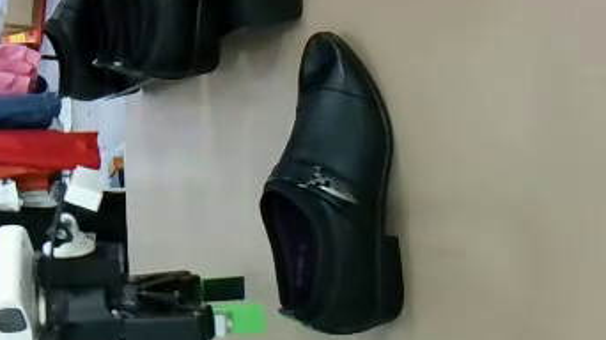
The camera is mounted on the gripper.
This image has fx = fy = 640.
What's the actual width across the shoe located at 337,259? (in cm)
It measures about 10.3 centimetres.
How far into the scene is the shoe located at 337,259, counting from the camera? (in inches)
About 20.5 inches.
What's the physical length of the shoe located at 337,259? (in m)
It's about 0.264 metres long.
